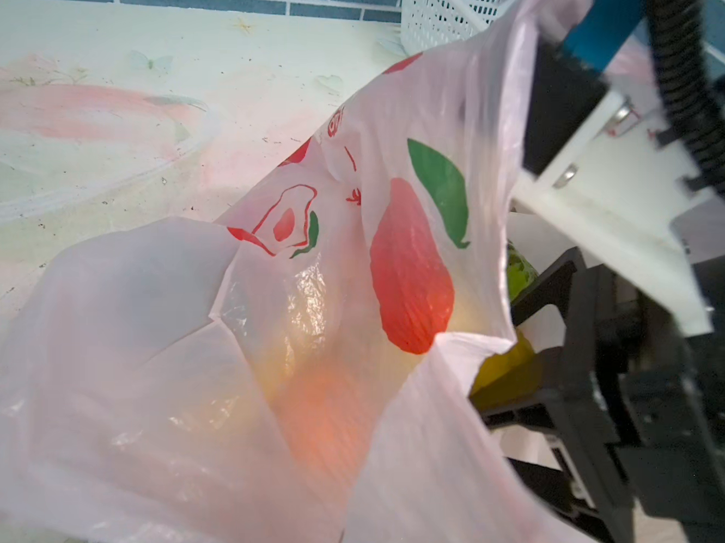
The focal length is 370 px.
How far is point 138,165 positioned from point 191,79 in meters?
0.137

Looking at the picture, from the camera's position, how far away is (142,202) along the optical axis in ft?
0.983

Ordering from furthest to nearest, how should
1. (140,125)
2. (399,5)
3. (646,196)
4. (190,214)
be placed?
(399,5) → (140,125) → (190,214) → (646,196)

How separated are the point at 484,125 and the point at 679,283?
57 mm

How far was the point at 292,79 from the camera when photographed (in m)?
0.459

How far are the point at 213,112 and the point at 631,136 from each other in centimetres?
38.9

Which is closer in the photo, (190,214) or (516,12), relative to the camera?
(516,12)

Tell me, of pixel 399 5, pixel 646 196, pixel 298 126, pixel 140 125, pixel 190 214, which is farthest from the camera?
pixel 399 5

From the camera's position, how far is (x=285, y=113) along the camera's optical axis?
1.364 feet

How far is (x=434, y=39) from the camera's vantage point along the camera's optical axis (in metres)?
0.496

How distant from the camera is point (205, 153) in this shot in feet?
1.145

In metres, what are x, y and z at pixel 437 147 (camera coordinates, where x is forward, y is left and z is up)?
(0.103, -0.020, 0.031)

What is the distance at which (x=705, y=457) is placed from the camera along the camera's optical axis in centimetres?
7.3

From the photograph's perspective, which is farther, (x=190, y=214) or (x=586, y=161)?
(x=190, y=214)

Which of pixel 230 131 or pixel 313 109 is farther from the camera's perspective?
pixel 313 109

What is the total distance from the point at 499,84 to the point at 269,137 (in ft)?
1.107

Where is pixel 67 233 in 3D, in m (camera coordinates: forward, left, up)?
(0.268, 0.211, 0.025)

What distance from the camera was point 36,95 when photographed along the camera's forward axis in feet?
1.115

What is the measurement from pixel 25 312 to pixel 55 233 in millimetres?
73

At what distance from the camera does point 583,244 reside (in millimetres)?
88

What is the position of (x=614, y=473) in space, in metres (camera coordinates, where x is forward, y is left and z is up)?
(0.090, -0.065, -0.049)

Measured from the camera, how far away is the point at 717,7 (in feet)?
1.681

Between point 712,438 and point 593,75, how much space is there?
8.1cm
